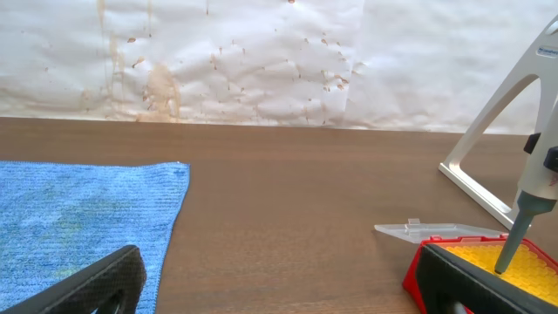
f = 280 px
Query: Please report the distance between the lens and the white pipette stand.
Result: Around 35.7 centimetres.
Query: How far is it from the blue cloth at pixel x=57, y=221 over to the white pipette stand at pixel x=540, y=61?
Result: Around 62.2 centimetres.
